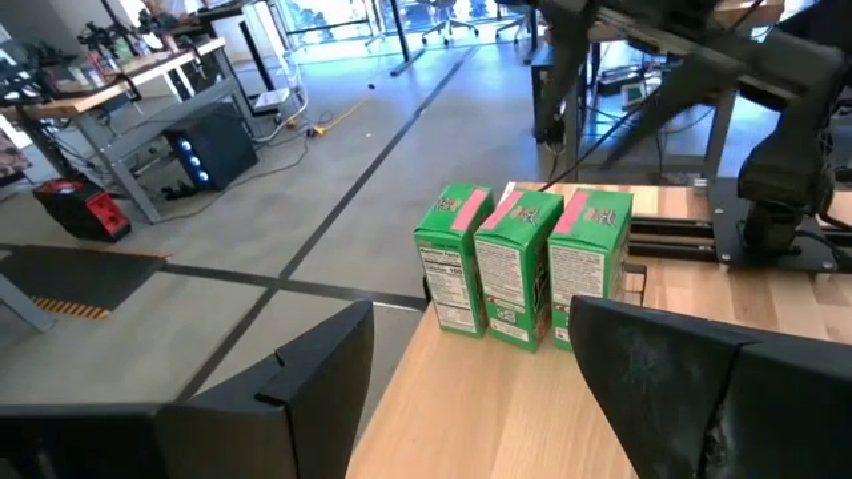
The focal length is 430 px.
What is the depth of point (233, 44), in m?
4.298
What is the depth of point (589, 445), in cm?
30.4
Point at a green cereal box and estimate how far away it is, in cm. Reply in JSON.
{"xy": [513, 232], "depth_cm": 31.7}
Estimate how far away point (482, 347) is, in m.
0.388
